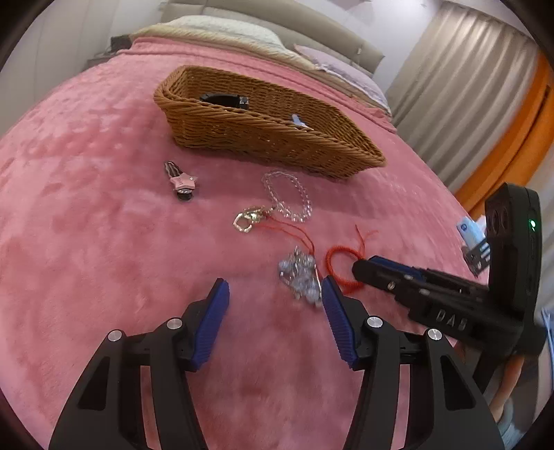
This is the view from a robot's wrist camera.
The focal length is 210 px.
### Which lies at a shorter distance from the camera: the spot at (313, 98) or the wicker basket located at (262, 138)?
The wicker basket located at (262, 138).

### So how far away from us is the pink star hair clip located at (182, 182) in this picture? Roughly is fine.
Approx. 16 cm.

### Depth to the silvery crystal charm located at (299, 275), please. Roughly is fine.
Approx. 15 cm.

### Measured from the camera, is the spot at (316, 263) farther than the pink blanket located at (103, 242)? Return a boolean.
True

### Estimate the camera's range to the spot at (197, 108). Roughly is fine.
Approx. 14 cm.

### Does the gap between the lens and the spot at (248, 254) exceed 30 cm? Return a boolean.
False

